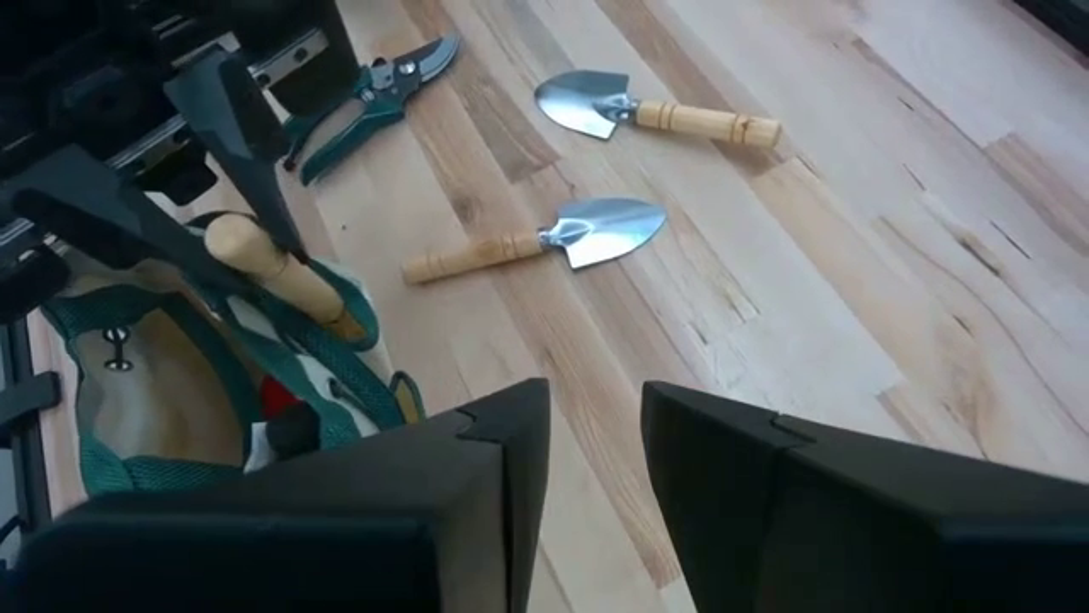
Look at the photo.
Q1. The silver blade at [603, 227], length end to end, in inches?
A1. 3.1 inches end to end.

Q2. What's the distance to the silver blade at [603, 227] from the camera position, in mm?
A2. 355 millimetres, roughly.

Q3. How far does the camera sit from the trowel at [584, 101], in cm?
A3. 39.4 centimetres, roughly.

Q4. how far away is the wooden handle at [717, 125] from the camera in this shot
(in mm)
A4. The camera is 351 millimetres from the wooden handle at [717, 125].

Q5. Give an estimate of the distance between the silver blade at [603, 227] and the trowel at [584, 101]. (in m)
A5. Approximately 0.104 metres.

